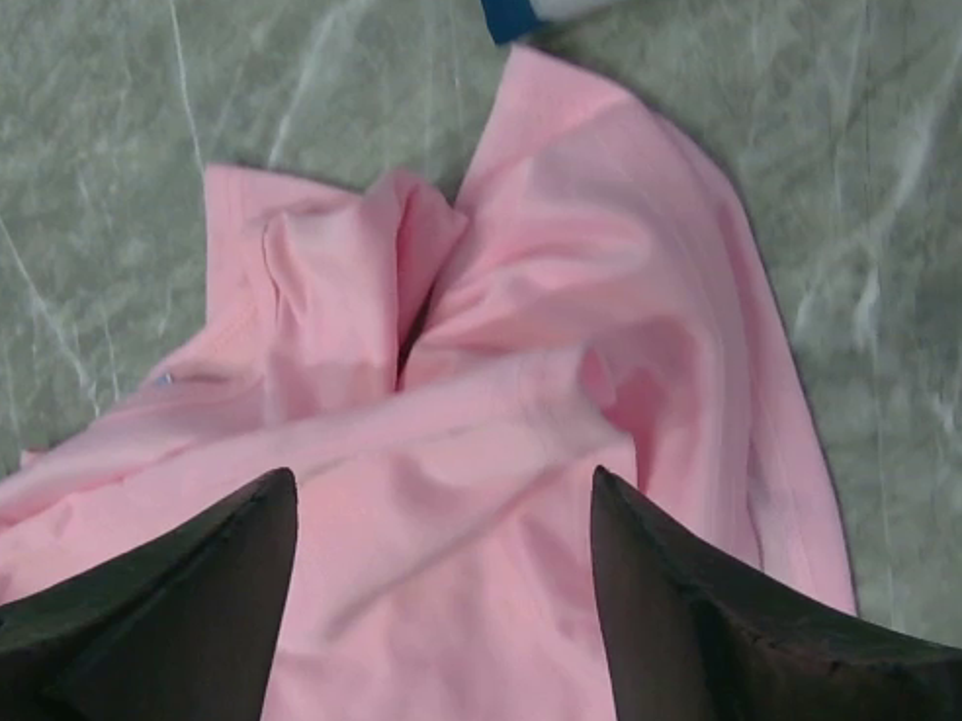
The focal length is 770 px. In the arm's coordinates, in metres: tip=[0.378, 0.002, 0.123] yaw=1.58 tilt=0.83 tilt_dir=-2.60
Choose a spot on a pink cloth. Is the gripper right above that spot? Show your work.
Pink cloth: pixel (474, 378)
Going straight down, the gripper lands at: (562, 425)
Gap right in the image: about -0.026 m
Gap up in the image: about 0.010 m
Image right, in the arm's axes = (cos(yaw), sin(yaw)) = (cos(1.58), sin(1.58)) = (-0.009, 1.000)
Image up, in the arm's axes = (-sin(yaw), cos(yaw)) = (-1.000, -0.009)
Move = gap right * image right + gap up * image up = -0.026 * (-0.009, 1.000) + 0.010 * (-1.000, -0.009) = (-0.010, -0.026) m
Goal = tip + move = (0.378, 0.002) + (-0.010, -0.026) = (0.368, -0.024) m
Distance to move = sqrt((-0.010)^2 + (-0.026)^2) = 0.028 m
Lined up (within 0.02 m)? 0.028 >= 0.02, so no
